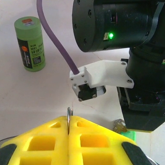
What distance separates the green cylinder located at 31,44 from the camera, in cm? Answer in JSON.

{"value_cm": 32.0}

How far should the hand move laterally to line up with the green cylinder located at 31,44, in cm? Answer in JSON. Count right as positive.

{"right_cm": -7.0}

